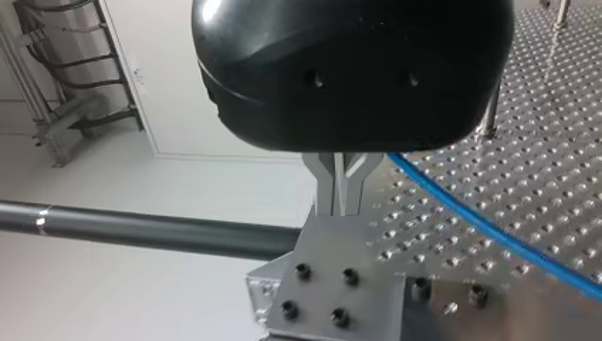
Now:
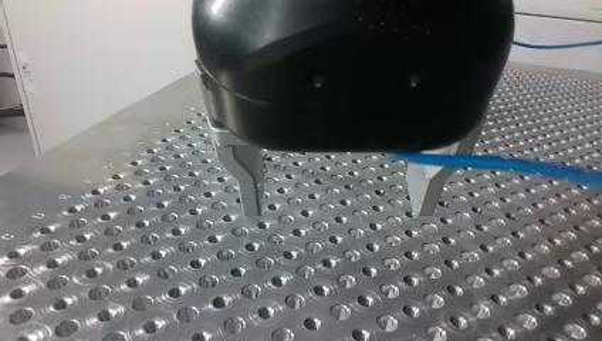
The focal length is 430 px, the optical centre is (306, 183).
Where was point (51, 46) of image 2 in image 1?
[158, 50]
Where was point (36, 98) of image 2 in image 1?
[148, 99]
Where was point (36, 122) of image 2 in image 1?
[151, 122]
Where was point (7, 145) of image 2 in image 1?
[125, 144]
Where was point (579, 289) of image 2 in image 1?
out of view
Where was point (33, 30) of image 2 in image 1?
[140, 38]
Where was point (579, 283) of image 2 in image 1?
out of view
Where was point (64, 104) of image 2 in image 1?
[174, 101]
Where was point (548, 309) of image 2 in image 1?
out of view
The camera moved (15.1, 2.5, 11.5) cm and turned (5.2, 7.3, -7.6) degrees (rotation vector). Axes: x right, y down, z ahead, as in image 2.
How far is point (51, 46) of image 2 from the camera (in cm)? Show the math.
Match in image 1: (158, 50)
Lens distortion: small
Without the rotation = (158, 50) rotated by (-5.2, -7.3, 7.6) degrees = (116, 64)
Shift in x = 116 - 51 = 65 px
Pixels from centre = 116 - 306 = -190 px
Depth = (focal length * move right - pixels from centre * move ahead) / shift = (430 * 15.1 - (-190) * 11.5) / 65 = (6493 - (-2185)) / 65 = 8678 / 65 = 133.5 cm
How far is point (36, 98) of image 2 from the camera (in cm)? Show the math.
Match in image 1: (148, 99)
Lens distortion: small
Without the rotation = (148, 99) rotated by (-5.2, -7.3, 7.6) degrees = (96, 111)
Shift in x = 96 - 36 = 60 px
Pixels from centre = 96 - 306 = -210 px
Depth = (focal length * move right - pixels from centre * move ahead) / shift = (430 * 15.1 - (-210) * 11.5) / 60 = (6493 - (-2415)) / 60 = 8908 / 60 = 148.5 cm
